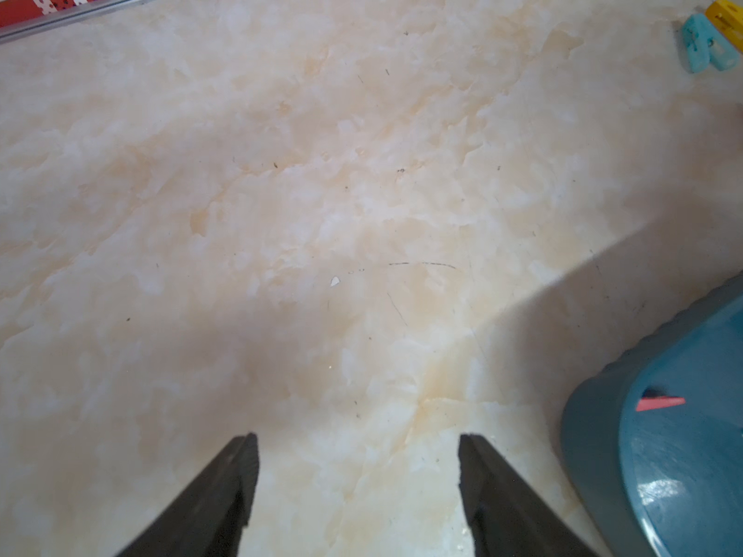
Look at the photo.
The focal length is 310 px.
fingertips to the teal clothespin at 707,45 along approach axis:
266 mm
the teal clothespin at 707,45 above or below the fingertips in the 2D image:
Above
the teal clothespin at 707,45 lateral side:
Right
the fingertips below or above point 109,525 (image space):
Above
